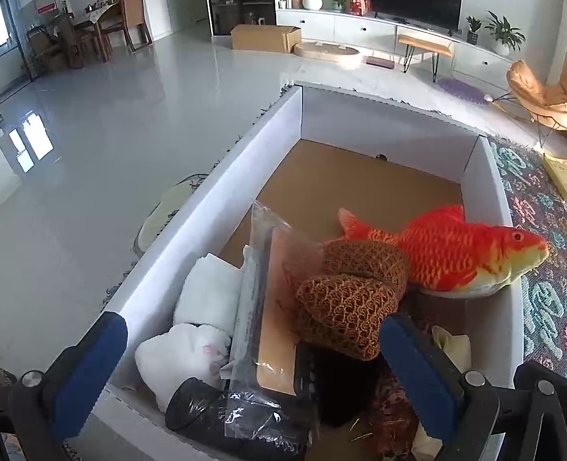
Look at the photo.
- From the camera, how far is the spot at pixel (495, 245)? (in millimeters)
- 208mm.
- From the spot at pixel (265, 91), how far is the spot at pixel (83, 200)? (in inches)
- 56.1in.
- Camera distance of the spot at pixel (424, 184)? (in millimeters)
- 422mm.
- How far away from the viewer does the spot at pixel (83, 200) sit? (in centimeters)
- 132.9cm.
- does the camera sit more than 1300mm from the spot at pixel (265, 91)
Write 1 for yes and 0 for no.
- 1
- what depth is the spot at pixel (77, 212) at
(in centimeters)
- 127.7cm.
